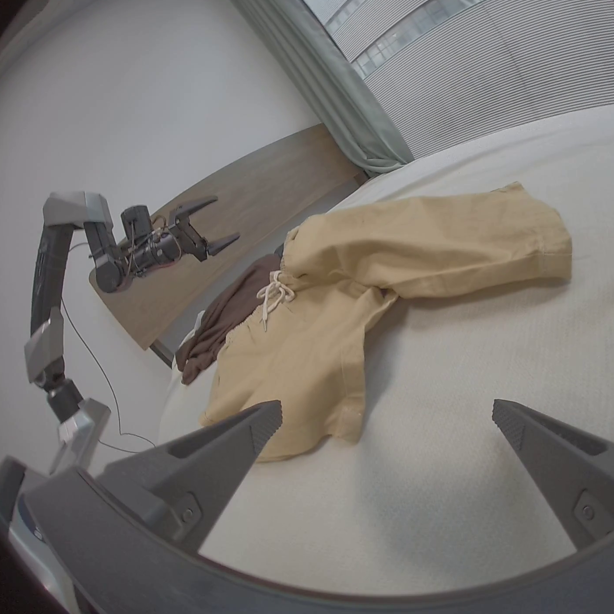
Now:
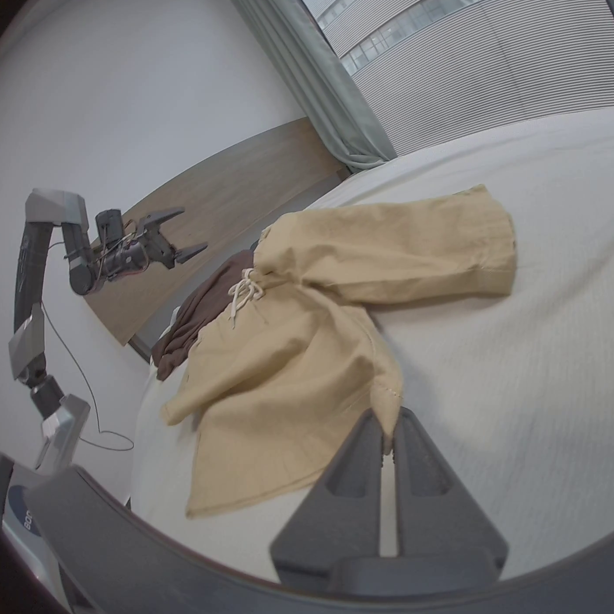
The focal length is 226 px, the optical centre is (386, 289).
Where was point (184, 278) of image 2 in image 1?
[206, 283]
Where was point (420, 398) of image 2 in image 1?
[502, 390]
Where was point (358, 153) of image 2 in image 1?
[375, 157]
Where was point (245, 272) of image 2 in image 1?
[274, 274]
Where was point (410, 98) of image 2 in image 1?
[425, 101]
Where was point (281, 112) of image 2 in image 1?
[296, 119]
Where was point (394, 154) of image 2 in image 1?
[411, 157]
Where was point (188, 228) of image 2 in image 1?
[213, 229]
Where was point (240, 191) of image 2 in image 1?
[260, 197]
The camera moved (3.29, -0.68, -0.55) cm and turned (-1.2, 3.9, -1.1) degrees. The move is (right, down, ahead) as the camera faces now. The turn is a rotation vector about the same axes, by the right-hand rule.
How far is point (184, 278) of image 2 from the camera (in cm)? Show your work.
Same point in image 1: (206, 283)
Lens distortion: too large to triangulate
Depth by eye ≈ 73.5 cm
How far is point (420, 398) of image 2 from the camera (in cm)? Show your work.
Same point in image 1: (502, 390)
Lens distortion: too large to triangulate
Depth by eye ≈ 11.1 cm
